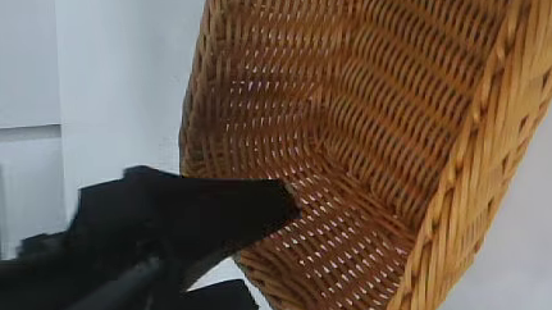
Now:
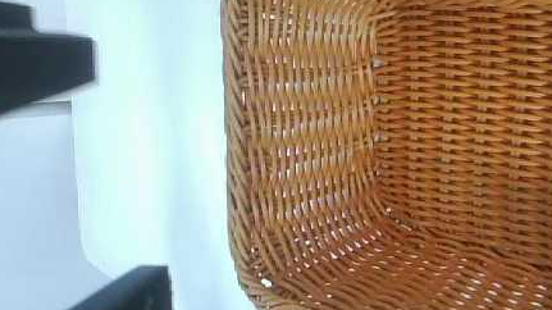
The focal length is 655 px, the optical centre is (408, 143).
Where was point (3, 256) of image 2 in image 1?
out of view
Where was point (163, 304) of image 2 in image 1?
on the gripper
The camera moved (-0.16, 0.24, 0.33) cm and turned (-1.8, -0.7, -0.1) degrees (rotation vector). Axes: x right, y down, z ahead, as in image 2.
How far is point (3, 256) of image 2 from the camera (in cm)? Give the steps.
In image 1: out of view, so can't triangulate
Depth by eye ~ 73.6 cm
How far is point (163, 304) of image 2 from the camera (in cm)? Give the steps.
In image 1: it moves with the camera, so can't triangulate
Depth by eye ~ 11.6 cm
